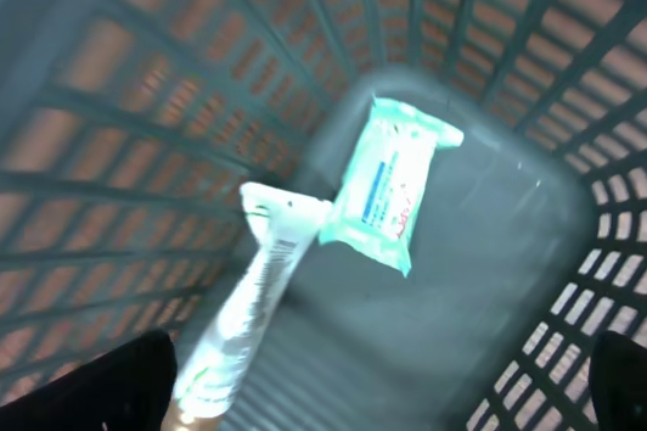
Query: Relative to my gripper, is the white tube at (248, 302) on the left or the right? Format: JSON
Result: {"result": "left"}
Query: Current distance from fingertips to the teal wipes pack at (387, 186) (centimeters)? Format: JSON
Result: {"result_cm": 21.5}
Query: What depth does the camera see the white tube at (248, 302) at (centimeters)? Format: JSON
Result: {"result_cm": 28.8}
